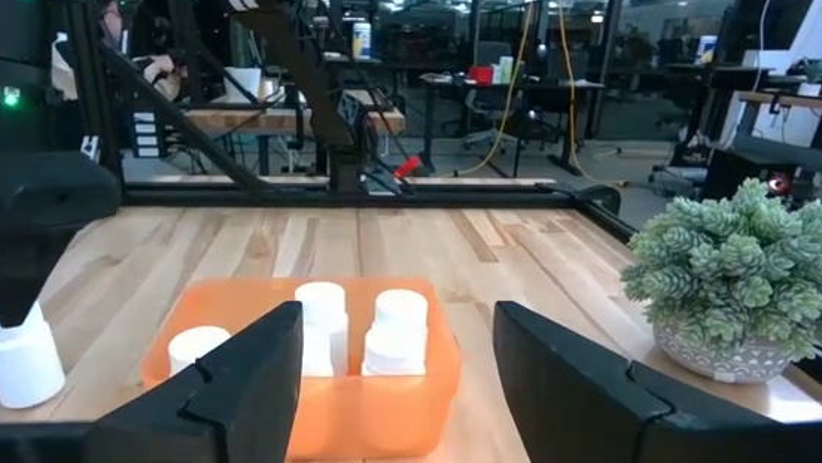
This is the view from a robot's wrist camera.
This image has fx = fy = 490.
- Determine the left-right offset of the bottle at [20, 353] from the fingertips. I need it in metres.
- 0.240 m left
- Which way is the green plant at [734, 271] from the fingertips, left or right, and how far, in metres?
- 0.240 m right
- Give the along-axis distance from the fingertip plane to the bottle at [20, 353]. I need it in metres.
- Around 0.179 m
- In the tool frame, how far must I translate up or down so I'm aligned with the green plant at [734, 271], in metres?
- 0.074 m down
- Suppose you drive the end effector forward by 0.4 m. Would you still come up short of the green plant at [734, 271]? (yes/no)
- No
